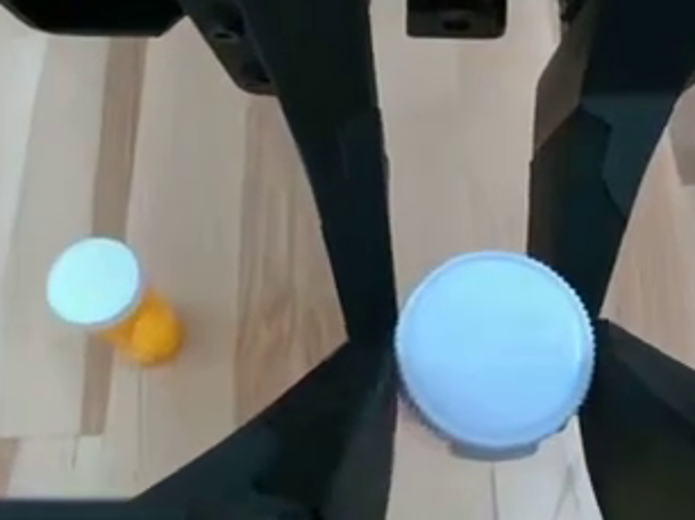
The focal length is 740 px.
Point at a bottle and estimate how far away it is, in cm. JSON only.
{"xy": [103, 300], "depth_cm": 20.9}
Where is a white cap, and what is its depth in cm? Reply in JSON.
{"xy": [496, 334], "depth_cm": 9.7}
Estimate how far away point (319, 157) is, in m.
0.116
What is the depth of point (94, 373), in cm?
26.1
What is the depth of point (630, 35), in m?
0.112
